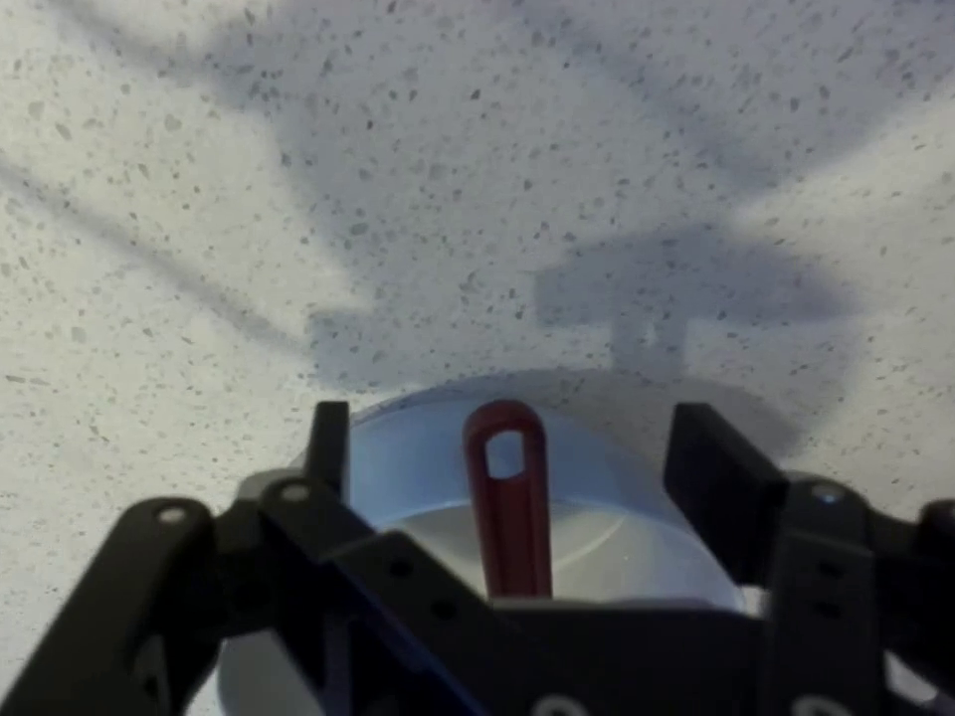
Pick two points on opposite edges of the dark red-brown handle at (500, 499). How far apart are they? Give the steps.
Actual size ≈ 1.9 cm
Edge pixels: (471, 501), (547, 496)
Apparent size = √((547 - 471)² + (501 - 496)²) = 76 px
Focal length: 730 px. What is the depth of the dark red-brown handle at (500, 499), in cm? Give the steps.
Distance from the camera = focal length · actual size / apparent size = 730 · 1.9 / 76 = 18.2 cm
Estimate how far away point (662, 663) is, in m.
0.086
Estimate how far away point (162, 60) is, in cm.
18.2
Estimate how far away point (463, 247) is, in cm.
22.0
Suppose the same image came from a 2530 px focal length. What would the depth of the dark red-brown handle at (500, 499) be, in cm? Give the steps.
Distance from the camera = focal length · actual size / apparent size = 2530 · 1.9 / 76 = 63.2 cm
